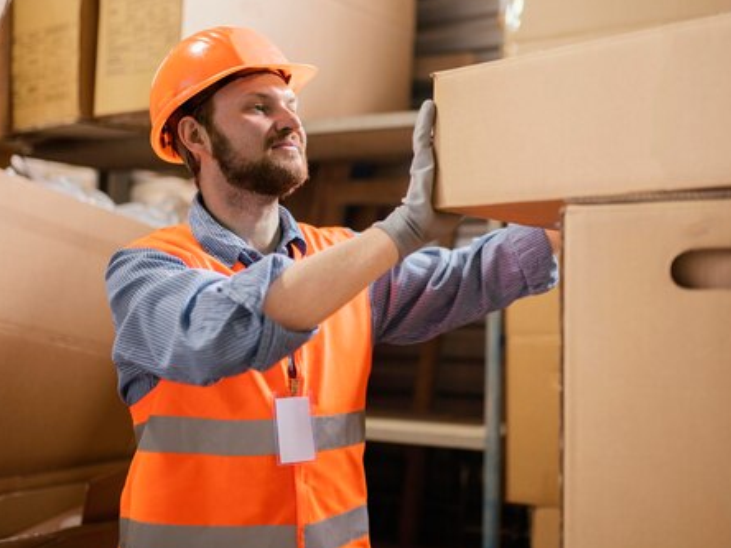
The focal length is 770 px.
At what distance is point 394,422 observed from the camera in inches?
89.7

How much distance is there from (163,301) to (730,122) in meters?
0.87

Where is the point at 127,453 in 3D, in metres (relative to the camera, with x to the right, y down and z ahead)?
(-0.71, 0.53, 2.34)

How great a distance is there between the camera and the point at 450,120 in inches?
39.2

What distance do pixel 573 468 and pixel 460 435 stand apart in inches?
50.7

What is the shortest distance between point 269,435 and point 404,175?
1.62 m

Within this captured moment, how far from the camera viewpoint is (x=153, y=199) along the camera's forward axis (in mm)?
3206

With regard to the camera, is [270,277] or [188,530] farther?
[188,530]

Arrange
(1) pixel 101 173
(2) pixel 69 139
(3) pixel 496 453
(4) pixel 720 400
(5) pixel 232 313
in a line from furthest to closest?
(1) pixel 101 173 > (2) pixel 69 139 > (3) pixel 496 453 > (5) pixel 232 313 > (4) pixel 720 400

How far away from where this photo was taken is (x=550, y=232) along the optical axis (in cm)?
133

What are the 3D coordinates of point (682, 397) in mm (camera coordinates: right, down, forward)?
(328, 128, 788)

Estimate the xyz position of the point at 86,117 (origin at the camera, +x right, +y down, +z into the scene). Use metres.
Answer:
(-0.83, -0.47, 2.33)

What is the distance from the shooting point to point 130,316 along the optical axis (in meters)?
1.33

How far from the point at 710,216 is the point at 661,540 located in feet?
1.11

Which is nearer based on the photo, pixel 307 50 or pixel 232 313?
pixel 232 313

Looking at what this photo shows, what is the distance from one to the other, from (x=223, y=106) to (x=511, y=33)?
788mm

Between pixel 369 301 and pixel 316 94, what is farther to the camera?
pixel 316 94

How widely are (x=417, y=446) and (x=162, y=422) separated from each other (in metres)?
1.47

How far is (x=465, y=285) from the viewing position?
1505 millimetres

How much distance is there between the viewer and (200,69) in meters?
1.68

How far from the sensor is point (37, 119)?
97.0 inches

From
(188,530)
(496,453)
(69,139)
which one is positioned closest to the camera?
(188,530)

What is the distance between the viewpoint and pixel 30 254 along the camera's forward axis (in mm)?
1851
